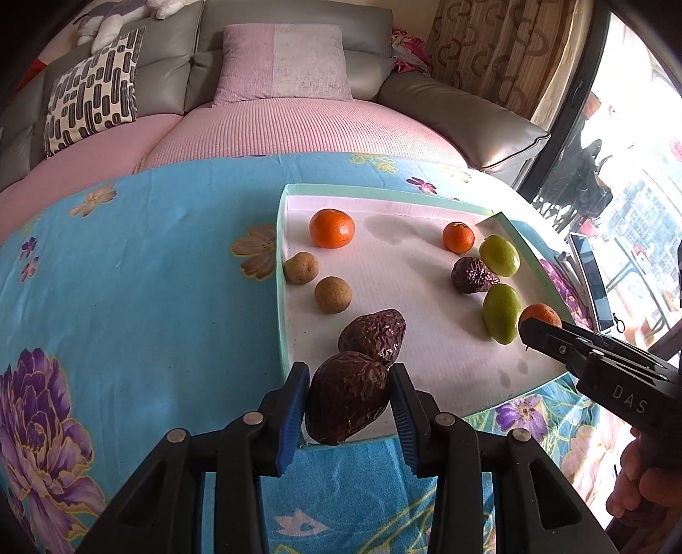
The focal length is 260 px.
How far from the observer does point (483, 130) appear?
1.652ft

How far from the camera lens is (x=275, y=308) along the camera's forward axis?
7.43 inches

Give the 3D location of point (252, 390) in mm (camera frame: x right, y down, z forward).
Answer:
(-58, 56, 149)

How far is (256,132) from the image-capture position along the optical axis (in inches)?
15.12

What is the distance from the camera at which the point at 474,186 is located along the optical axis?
0.41 metres

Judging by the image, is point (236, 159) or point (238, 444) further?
point (236, 159)

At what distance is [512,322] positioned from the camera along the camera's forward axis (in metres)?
0.18

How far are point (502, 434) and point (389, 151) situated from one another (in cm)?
48.6

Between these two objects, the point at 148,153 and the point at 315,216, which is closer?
the point at 315,216

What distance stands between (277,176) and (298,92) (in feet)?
1.62

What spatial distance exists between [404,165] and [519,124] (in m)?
0.45

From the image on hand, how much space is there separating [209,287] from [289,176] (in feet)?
0.61

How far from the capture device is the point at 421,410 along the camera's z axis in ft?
0.26

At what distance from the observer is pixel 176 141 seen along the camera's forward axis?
350 mm

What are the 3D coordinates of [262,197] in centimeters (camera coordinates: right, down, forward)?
(-9.3, -11.6, 26.7)

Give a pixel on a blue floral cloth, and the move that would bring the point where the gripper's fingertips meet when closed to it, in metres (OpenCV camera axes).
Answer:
[128, 298], offset (-0.180, -0.036, 0.032)

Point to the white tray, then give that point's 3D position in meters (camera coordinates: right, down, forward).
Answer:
(281,298), at (-0.040, -0.001, 0.163)

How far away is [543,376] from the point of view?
0.19 metres

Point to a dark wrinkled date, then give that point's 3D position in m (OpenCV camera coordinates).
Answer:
(348, 401), at (0.001, 0.040, 0.100)

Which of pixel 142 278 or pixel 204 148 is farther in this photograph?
pixel 204 148
